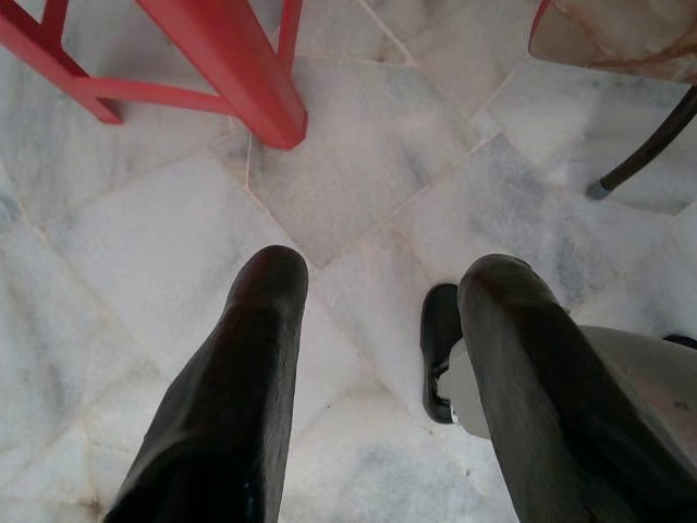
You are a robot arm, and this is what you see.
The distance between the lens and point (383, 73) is 67 cm.
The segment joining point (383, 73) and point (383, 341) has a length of 41 cm.
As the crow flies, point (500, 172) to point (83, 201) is 66 cm.
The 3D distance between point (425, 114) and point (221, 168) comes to 32 cm.
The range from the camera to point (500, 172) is 65 cm.
